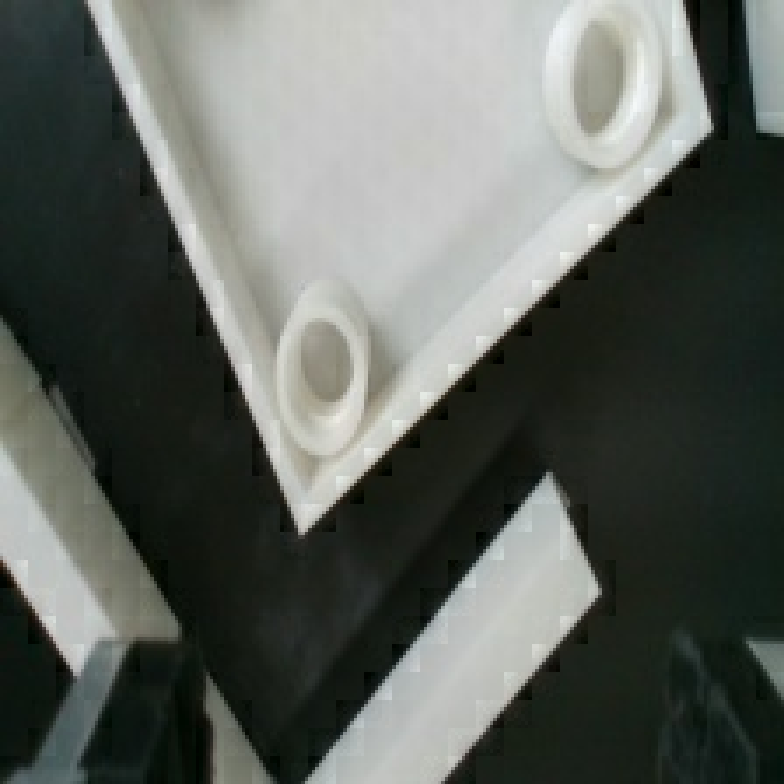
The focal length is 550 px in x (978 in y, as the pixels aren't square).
Prompt: If every pixel's x is replaced by image width minus x, does the white bar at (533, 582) then sit to the left or right of the round corner socket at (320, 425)?
A: left
B: right
Response: A

Prompt: If you spun the picture half a turn, which of the white bar or the round corner socket would sit lower in the frame?
A: the round corner socket
B: the white bar
Response: A

Prompt: If you nudge a selection box from the round corner socket to the white bar on this image using arrow keys, do you press right or left?
A: left
B: right
Response: B

Prompt: If you crop this photo from the bottom edge upward, is the white bar the last of the two to be cut away, compared with the round corner socket?
A: yes
B: no
Response: B

